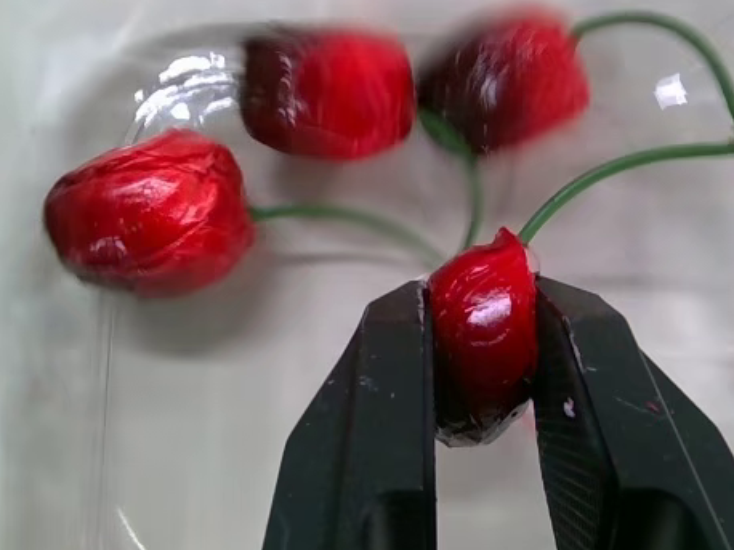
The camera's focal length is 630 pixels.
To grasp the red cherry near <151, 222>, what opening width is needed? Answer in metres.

0.032

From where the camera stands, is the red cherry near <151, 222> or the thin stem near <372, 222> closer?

red cherry

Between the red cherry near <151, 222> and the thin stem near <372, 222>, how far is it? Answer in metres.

0.043

